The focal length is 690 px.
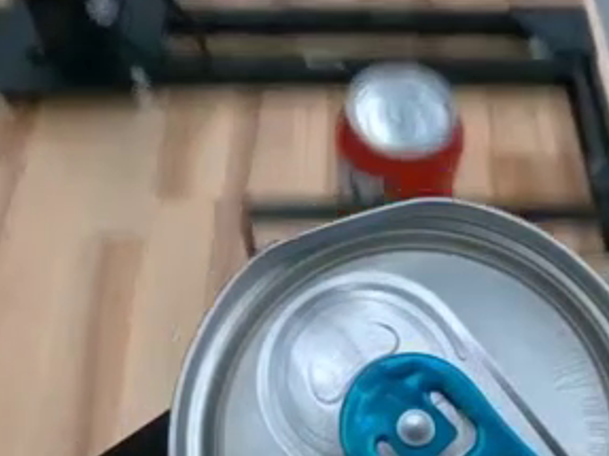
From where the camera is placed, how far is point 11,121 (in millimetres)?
513

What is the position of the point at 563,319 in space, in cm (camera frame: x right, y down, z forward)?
(3.2, 1.1, 8.4)

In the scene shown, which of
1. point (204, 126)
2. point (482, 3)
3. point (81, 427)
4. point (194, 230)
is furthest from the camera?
point (482, 3)

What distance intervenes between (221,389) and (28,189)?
43.2 centimetres

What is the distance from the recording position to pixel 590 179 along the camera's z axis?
453 millimetres

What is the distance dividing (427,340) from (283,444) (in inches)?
0.85

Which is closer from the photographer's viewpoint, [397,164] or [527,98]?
[397,164]

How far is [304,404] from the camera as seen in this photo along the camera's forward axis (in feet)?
0.268

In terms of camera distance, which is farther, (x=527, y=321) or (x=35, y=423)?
(x=35, y=423)

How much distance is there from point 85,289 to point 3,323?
0.167ft

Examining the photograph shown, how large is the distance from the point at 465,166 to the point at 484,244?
1.292ft

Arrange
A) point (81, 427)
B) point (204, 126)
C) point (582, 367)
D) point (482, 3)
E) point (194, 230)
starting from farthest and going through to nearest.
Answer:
point (482, 3), point (204, 126), point (194, 230), point (81, 427), point (582, 367)

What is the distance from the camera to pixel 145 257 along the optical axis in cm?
44.0

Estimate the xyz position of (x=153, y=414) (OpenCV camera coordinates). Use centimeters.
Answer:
(-8.3, 10.4, 38.0)

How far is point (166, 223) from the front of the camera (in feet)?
1.491

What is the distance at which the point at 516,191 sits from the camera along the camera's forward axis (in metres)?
0.456

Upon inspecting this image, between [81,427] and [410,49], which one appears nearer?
[81,427]

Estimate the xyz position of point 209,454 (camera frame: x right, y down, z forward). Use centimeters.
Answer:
(-1.1, 2.7, 7.9)

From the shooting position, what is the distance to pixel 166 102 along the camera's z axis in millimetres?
516

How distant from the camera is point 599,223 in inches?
17.13

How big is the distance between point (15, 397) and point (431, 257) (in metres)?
0.362

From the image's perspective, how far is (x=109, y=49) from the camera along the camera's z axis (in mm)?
508
